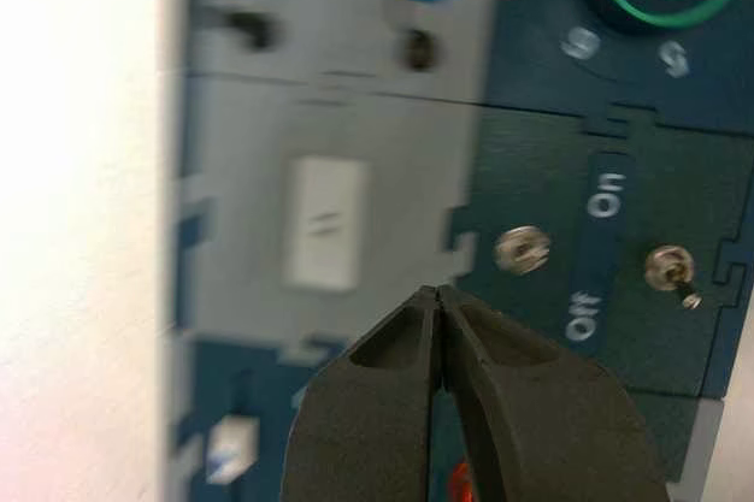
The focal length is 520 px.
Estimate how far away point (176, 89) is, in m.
0.19
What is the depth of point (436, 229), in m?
0.20
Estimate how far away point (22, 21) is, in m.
0.27
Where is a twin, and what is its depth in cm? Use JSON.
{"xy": [671, 271], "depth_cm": 18.9}
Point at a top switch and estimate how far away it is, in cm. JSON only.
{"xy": [523, 249], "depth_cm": 19.4}
